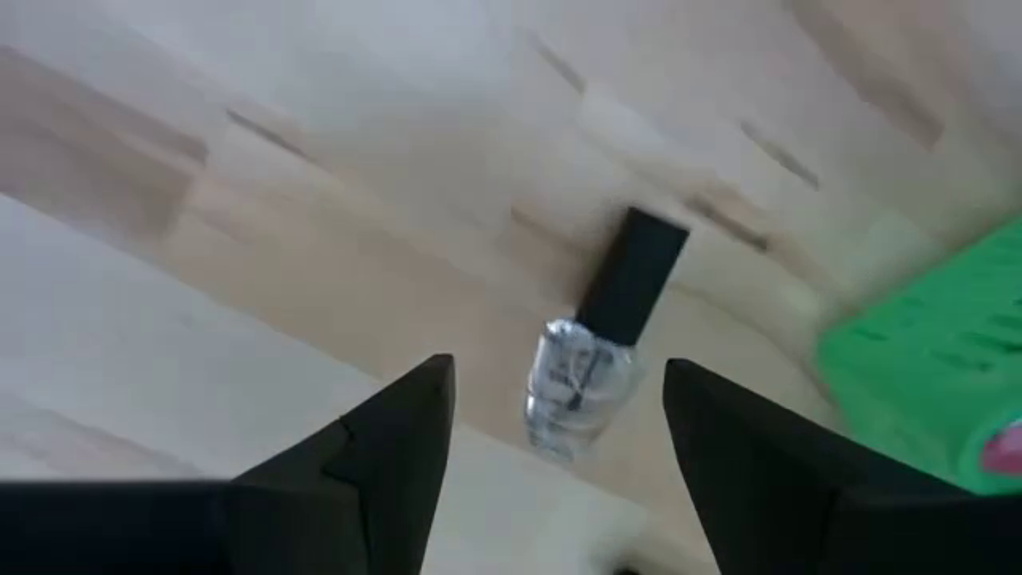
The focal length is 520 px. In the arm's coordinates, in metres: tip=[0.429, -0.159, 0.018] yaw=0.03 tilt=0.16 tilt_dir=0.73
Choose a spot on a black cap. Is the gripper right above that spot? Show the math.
Black cap: at (634, 275)
Spot straight below the gripper: (542, 342)
Error right in the image ≈ 0.021 m
Error up in the image ≈ 0.018 m
Image right, in the arm's axes = (cos(yaw), sin(yaw)) = (cos(0.03), sin(0.03)) = (1.000, 0.030)
Image up, in the arm's axes = (-sin(yaw), cos(yaw)) = (-0.030, 1.000)
Move = error right × image right + error up × image up = 0.021 × (1.000, 0.030) + 0.018 × (-0.030, 1.000) = (0.020, 0.019) m
Goal = tip + move = (0.429, -0.159) + (0.020, 0.019) = (0.449, -0.140) m
Distance to move = √(0.020² + 0.019²) = 0.028 m
Lined up (within 0.02 m)? 0.028 ≥ 0.02, so no
